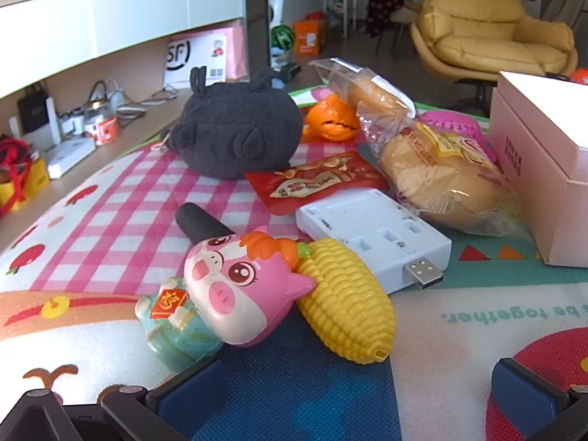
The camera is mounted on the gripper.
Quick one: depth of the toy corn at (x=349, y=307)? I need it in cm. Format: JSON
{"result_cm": 15.3}

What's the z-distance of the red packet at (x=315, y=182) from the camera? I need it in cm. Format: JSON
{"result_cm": 25.1}

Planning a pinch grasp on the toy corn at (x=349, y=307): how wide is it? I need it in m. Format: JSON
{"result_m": 0.030}

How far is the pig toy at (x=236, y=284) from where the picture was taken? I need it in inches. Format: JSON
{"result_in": 5.7}

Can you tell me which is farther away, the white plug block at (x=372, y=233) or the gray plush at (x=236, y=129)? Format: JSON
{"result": "gray plush"}

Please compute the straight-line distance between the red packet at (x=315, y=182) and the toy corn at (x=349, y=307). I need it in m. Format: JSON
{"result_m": 0.119}

